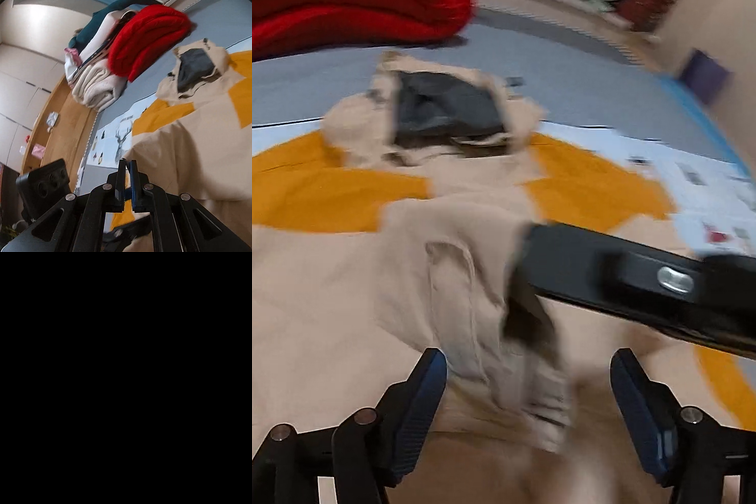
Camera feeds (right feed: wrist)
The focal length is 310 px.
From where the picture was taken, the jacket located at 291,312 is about 19.4 centimeters away.
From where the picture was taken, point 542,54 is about 69.4 centimeters away.
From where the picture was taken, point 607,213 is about 33.5 centimeters away.
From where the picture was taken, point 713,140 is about 78.9 centimeters away.
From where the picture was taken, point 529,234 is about 9.5 centimeters away.
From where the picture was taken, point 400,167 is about 29.7 centimeters away.
